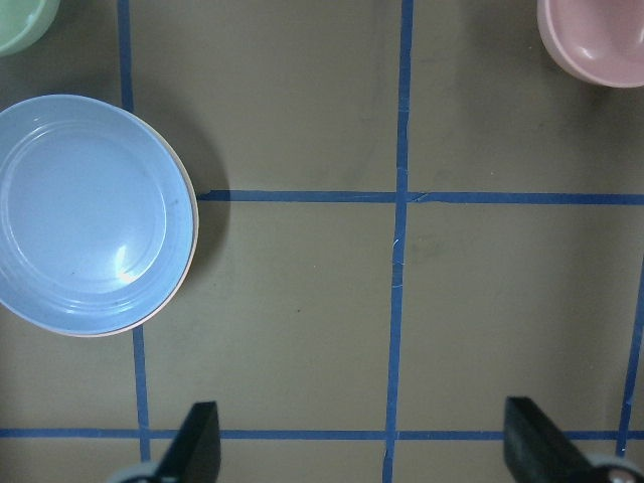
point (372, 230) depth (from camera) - 435 mm
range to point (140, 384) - 458 mm
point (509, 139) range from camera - 422 mm
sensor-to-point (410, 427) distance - 467 mm
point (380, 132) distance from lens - 421 mm
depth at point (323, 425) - 467 mm
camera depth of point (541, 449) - 120 mm
